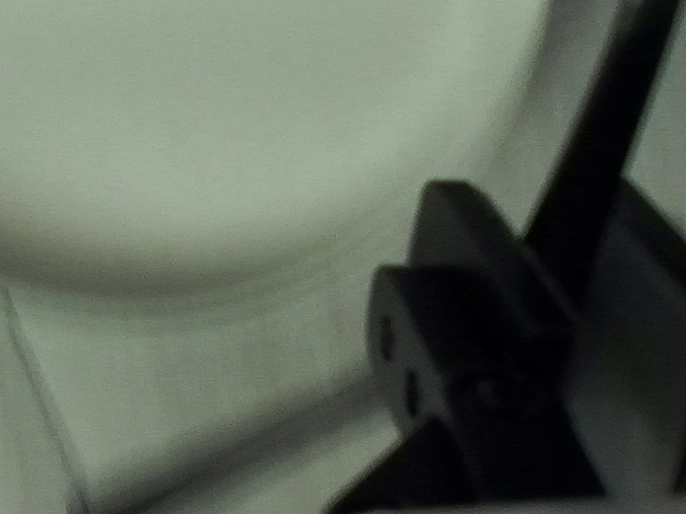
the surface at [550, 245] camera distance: 6.3 inches
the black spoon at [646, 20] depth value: 6.0 inches
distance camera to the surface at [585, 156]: 6.1 inches
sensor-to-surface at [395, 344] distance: 6.0 inches
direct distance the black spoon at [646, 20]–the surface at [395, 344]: 2.0 inches
